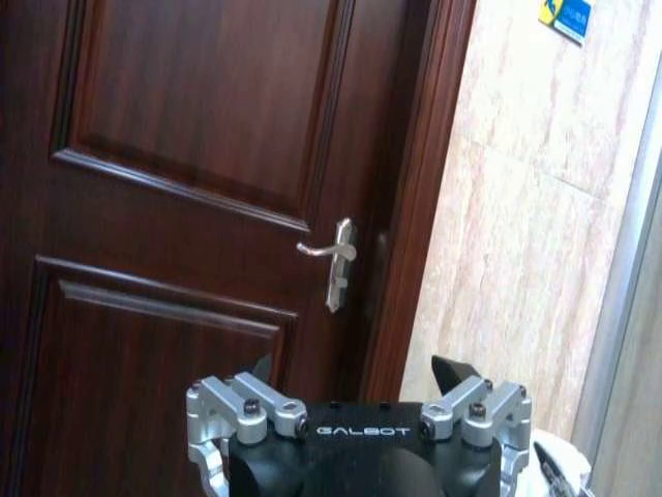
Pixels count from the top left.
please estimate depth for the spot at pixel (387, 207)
65.4 cm.

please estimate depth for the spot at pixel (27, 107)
53.4 cm.

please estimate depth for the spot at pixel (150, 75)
58.0 cm.

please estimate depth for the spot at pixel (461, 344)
68.3 cm.

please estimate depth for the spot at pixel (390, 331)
61.7 cm.

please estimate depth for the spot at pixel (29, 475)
58.3 cm.

